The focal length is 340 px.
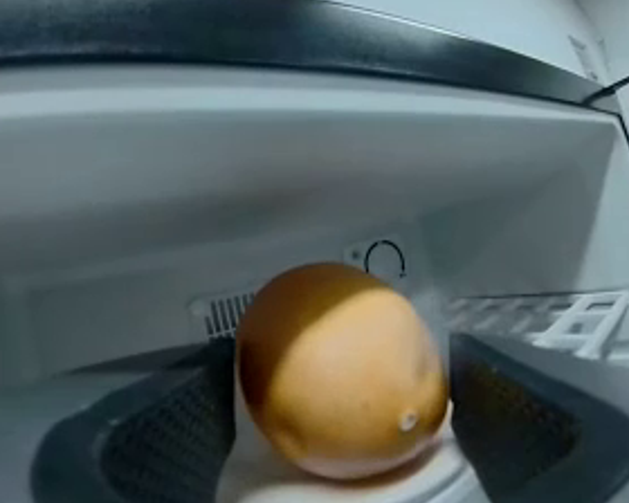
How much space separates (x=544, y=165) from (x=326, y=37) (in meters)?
0.190

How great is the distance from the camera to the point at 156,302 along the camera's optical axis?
231 mm

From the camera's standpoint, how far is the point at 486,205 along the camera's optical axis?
0.855 feet

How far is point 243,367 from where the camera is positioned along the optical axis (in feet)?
0.312

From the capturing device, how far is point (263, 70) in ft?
0.178

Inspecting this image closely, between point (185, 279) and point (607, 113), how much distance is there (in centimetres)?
29.9

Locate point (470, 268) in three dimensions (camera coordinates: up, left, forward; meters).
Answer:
(-0.019, -0.140, 0.292)

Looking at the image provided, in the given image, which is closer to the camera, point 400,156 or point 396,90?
point 396,90

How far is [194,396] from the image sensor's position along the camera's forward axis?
0.075m

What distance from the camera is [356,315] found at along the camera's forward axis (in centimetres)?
8.8

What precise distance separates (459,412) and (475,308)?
0.651 ft

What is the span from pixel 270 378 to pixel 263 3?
0.284 ft

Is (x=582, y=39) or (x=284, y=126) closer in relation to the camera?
(x=284, y=126)

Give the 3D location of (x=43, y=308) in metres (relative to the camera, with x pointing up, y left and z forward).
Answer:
(-0.045, 0.174, 0.196)

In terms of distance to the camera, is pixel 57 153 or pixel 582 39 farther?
pixel 582 39

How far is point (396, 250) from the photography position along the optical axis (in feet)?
1.055

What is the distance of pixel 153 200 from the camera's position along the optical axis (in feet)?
0.284

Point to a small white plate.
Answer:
(333,499)
